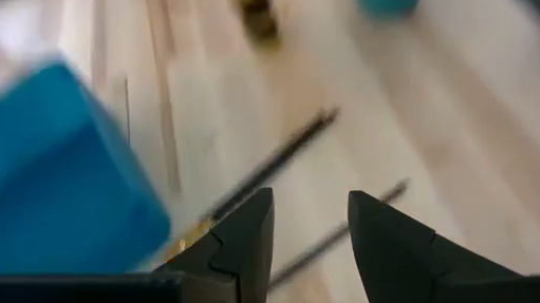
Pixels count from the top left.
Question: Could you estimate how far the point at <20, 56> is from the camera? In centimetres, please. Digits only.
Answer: 42.9

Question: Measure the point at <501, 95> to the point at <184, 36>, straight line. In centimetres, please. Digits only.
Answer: 30.2

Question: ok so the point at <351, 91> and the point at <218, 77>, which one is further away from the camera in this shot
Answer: point at <218, 77>

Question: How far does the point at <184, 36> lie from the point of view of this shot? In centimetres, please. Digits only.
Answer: 36.8

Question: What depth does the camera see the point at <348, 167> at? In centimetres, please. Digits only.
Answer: 25.1

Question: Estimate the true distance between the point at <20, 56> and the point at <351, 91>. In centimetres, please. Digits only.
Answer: 41.2

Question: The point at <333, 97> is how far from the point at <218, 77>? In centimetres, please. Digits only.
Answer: 11.4

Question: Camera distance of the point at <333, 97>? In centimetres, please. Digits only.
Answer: 28.3

